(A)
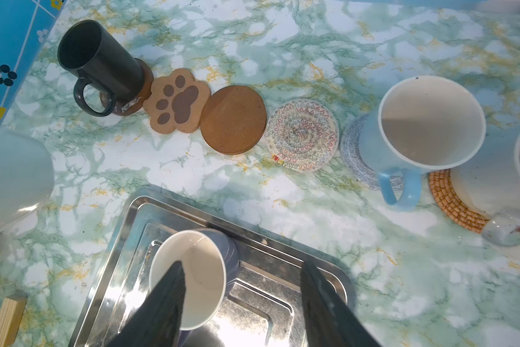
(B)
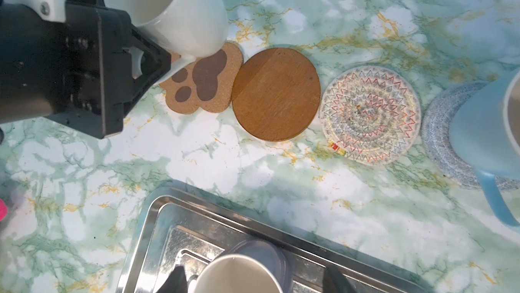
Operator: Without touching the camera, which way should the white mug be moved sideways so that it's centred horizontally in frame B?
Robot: Right.
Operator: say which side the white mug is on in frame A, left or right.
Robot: Right.
